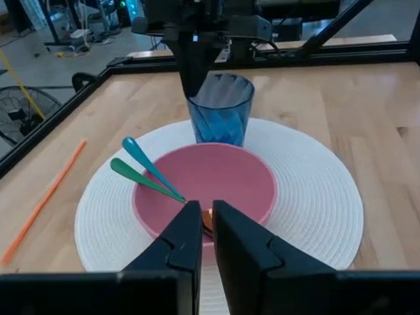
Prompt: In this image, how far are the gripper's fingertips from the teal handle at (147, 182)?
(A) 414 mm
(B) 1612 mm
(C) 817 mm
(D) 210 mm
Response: D

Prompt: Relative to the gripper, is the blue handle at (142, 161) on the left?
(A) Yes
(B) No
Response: A

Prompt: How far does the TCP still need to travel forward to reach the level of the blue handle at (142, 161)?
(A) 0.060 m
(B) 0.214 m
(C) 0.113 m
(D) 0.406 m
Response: B

